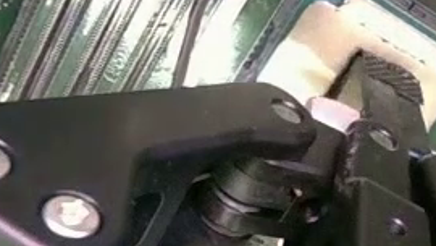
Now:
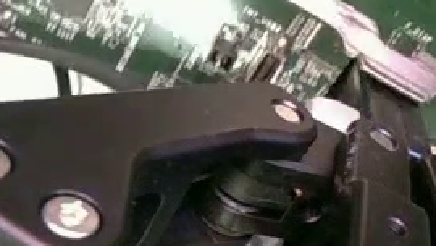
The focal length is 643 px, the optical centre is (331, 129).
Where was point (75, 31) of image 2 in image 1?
out of view
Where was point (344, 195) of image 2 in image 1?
on the gripper
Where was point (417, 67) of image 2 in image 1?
out of view
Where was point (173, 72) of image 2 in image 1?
out of view
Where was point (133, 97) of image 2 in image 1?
on the gripper
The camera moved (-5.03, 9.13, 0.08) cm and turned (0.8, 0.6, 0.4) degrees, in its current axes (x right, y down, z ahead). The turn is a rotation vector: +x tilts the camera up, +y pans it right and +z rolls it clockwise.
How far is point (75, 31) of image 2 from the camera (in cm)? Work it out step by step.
Same point in image 1: out of view, so can't triangulate
Depth by eye ≈ 19.7 cm
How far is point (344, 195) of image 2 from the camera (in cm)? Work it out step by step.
Same point in image 1: it moves with the camera, so can't triangulate
Depth by eye ≈ 10.5 cm
